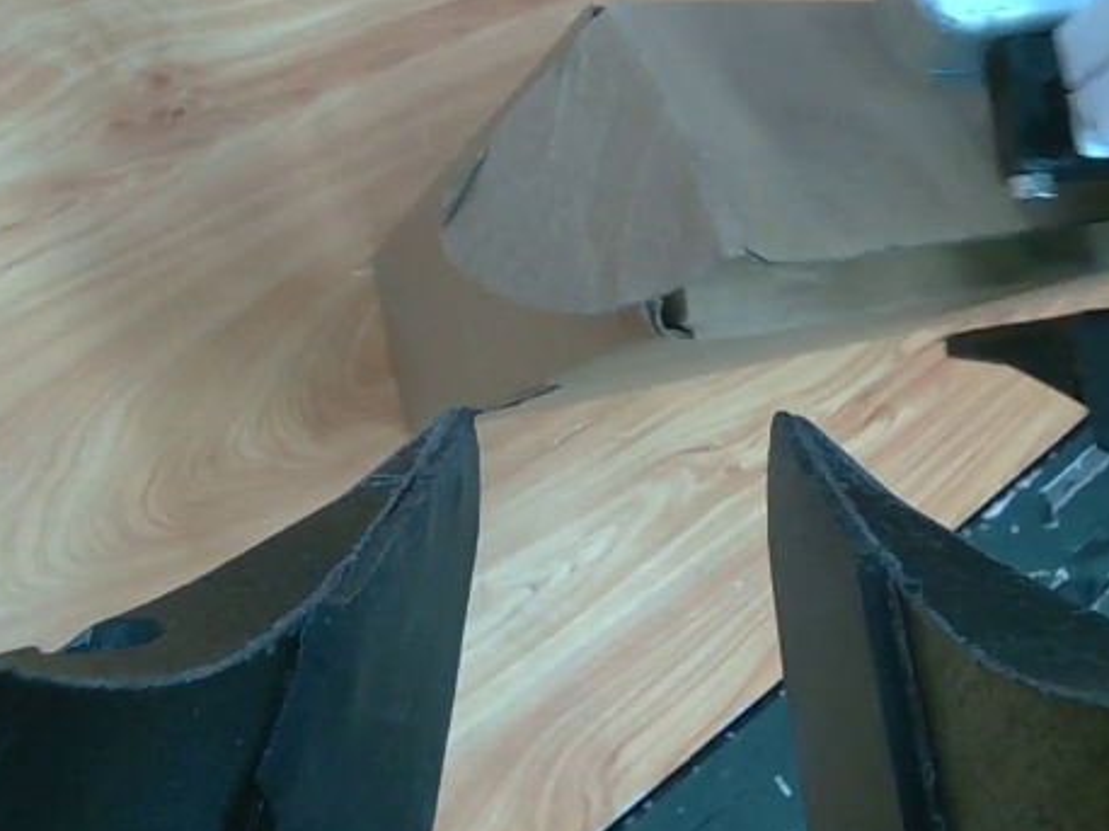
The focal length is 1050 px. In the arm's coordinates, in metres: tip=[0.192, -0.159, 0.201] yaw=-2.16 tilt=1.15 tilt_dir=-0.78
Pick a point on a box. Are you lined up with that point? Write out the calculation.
Box: pixel (722, 202)
Going straight down, the gripper lands at: (366, 487)
Gap right in the image ≈ 0.016 m
Gap up in the image ≈ 0.036 m
Image right, in the arm's axes = (cos(yaw), sin(yaw)) = (cos(-2.16), sin(-2.16)) = (-0.556, -0.831)
Image up, in the arm's axes = (-sin(yaw), cos(yaw)) = (0.831, -0.556)
Move = gap right × image right + gap up × image up = 0.016 × (-0.556, -0.831) + 0.036 × (0.831, -0.556) = (0.021, -0.033) m
Target = tip + move = (0.192, -0.159) + (0.021, -0.033) = (0.213, -0.192) m
Distance to move = √(0.021² + (-0.033)²) = 0.039 m
Lined up (within 0.02 m)? 0.039 ≥ 0.02, so no
